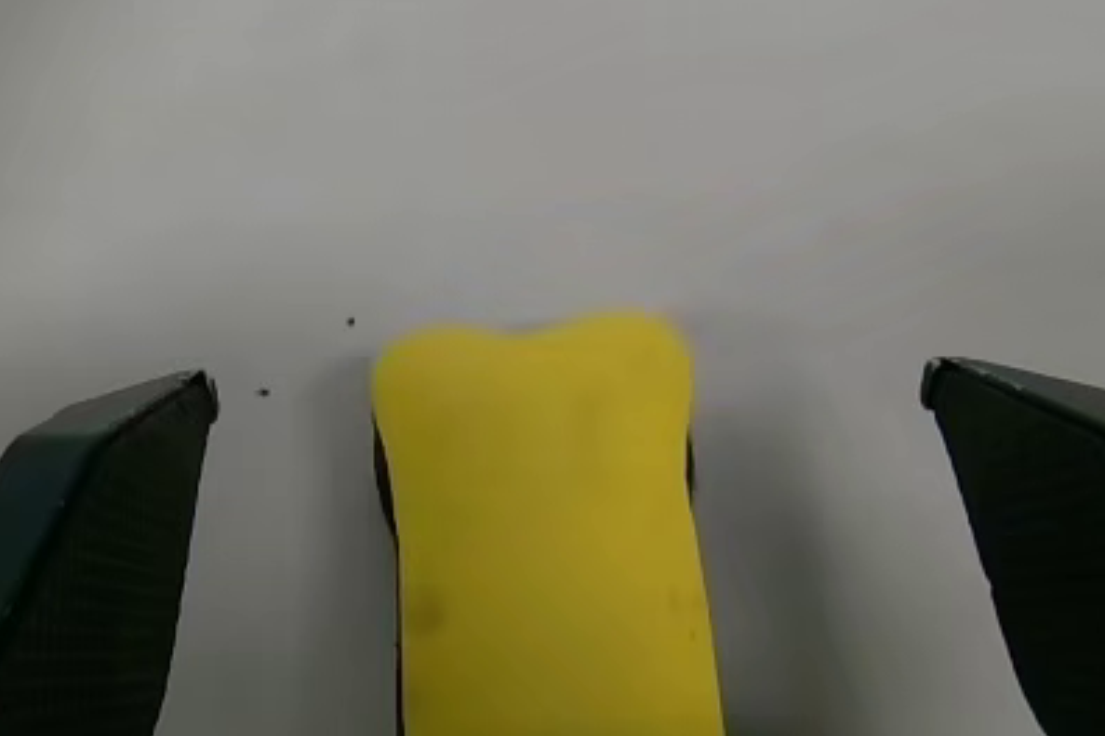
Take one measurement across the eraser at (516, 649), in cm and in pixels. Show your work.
Physical size: about 3.0 cm
Edge pixels: (397, 652), (712, 646)
Size in pixels = sqrt((712 - 397)^2 + (652 - 646)^2) = 315 px
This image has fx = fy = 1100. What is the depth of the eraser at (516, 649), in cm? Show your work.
Distance = focal length * physical size / size in pixels = 1100 * 3.0 / 315 = 10.5 cm
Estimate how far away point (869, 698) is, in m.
0.12
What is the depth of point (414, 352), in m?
0.12
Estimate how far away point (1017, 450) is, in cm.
8.9
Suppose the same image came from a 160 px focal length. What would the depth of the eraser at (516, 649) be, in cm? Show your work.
Distance = focal length * physical size / size in pixels = 160 * 3.0 / 315 = 1.5 cm
